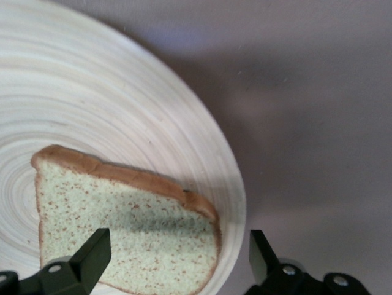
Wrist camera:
1. sideways + vertical offset from gripper axis to the bread at pixel x=122, y=221
In cm, please.
4.4 centimetres to the left; 0.5 centimetres up
2. remaining gripper advance to the bread at pixel x=122, y=221? In cm, please.
Roughly 1.0 centimetres
